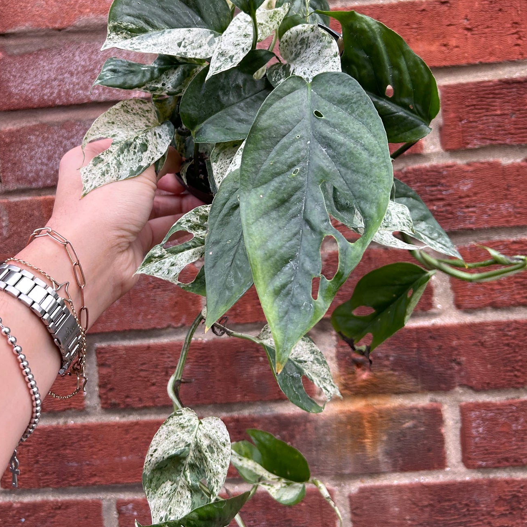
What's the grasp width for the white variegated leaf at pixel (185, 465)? I'd estimate 5.0 cm.
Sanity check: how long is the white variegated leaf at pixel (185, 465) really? Probably 7.1 cm.
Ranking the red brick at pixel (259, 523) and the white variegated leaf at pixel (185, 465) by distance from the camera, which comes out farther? The red brick sits farther back.
